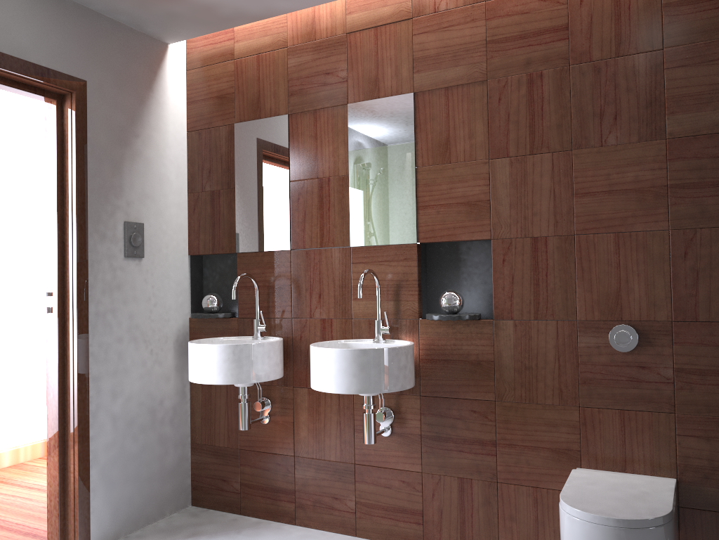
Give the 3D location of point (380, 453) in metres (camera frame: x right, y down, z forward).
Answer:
(0.09, 0.79, 2.68)

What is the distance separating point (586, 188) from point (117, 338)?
2.07 metres

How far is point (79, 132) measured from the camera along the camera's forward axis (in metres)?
2.63

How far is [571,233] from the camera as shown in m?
2.33

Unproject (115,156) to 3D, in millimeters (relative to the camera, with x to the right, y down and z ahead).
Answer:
(-1097, -510, 2799)

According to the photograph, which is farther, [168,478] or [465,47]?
[168,478]

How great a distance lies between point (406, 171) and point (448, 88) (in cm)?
37

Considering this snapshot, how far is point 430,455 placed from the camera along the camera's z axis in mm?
2570

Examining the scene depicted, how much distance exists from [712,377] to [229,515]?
7.20ft

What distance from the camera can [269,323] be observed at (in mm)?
2951

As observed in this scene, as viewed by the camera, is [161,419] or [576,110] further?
[161,419]

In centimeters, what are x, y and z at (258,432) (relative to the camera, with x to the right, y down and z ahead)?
(-48, 77, 297)

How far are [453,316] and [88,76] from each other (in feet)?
6.09

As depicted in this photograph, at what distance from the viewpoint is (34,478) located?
3664mm

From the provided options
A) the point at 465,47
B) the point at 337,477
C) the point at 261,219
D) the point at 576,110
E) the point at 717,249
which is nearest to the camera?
the point at 717,249

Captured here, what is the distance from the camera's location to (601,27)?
228 centimetres

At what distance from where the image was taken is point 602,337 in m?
2.27

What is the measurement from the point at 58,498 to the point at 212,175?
5.27ft

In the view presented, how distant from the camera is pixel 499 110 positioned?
2.46 m

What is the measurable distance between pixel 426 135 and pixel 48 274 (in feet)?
5.58

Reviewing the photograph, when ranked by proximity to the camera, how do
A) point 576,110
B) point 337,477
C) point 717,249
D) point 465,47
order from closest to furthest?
1. point 717,249
2. point 576,110
3. point 465,47
4. point 337,477

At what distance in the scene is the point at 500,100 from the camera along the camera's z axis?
8.06 ft

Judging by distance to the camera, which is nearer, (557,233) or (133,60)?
(557,233)
